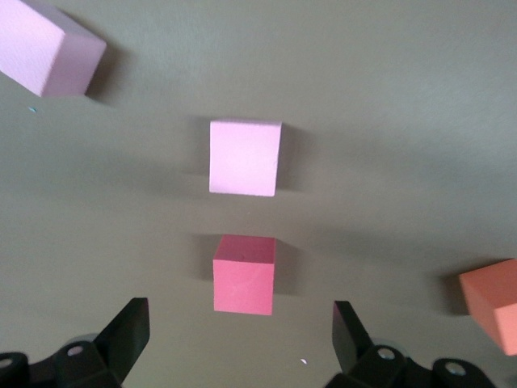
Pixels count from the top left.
Need to align with the block at (51,56): what's my horizontal and vertical correction (centimeters)? Round it. Just the number. Use signs: + is left and up.
(+16, +17)

would 20 centimeters of forward travel leave the gripper short of the block at (51,56)
nope

How far away along the pointing direction is the reddish-pink foam cube at (245,258) from the gripper fingertips (centimeters)? Round it. Just the number.
14

